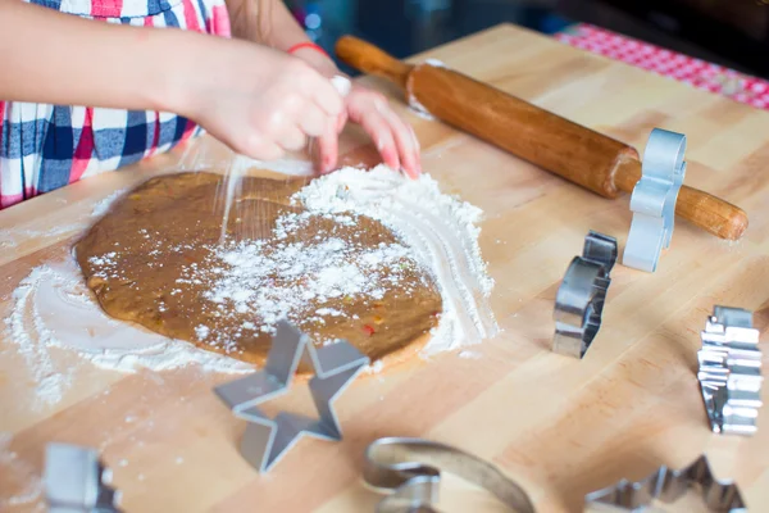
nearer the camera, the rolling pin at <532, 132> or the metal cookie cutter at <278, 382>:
The metal cookie cutter
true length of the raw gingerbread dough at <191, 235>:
0.232 m
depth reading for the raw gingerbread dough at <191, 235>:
0.824 m
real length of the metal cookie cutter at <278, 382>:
0.078 m
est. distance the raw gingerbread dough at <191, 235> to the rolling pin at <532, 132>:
0.266 m
